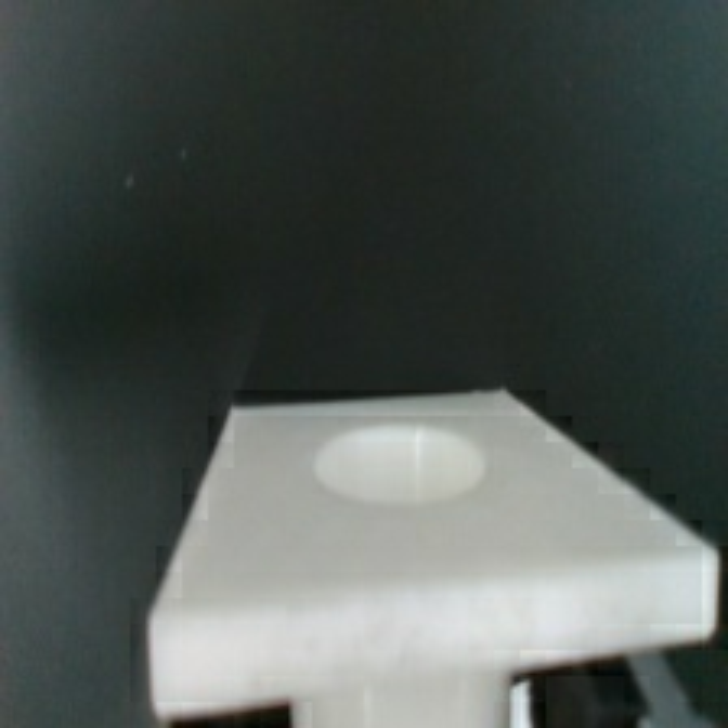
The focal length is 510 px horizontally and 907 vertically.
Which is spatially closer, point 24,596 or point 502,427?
point 502,427

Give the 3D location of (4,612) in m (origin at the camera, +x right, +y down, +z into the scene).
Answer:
(-0.076, 0.030, 0.107)

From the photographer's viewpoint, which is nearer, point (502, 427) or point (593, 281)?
point (502, 427)

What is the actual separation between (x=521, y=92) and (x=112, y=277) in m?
0.078

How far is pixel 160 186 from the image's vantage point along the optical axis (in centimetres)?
9.2

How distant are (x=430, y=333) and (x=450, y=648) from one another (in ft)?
0.190

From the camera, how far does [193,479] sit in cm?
10.5

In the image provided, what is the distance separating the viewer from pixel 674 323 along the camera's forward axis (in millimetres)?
113

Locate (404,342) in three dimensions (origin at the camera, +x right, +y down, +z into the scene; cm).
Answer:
(0.7, -0.2, 10.5)

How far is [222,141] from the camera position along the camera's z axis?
3.61 inches

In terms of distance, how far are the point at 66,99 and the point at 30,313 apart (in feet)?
0.078

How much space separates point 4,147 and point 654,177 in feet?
0.397

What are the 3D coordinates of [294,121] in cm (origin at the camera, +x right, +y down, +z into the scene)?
(-1.4, -2.4, 9.3)

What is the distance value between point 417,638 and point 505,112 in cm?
6.6

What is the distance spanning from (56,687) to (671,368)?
0.141m

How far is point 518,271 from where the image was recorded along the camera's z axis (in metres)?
0.105

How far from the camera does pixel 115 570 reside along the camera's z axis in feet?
0.353

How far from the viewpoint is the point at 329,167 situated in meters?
0.095

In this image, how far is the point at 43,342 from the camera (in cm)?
9.5

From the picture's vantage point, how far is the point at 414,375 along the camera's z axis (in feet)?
0.351
